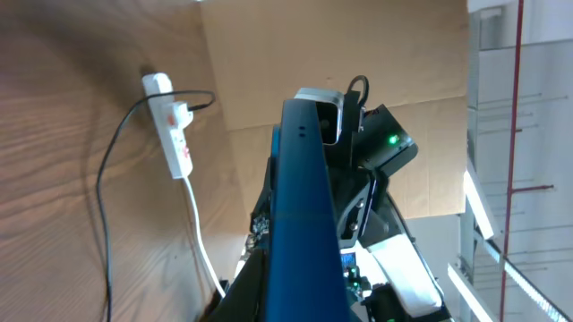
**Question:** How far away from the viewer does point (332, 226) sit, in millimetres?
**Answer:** About 71 millimetres from the camera.

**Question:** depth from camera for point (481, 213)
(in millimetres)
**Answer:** Roughly 2909 millimetres.

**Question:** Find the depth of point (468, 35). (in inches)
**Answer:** I'd estimate 32.0 inches.

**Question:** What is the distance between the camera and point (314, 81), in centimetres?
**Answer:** Roughly 90.5 centimetres from the viewpoint.

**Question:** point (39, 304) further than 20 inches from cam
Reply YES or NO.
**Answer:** NO.

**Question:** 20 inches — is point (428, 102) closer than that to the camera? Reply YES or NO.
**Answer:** NO.

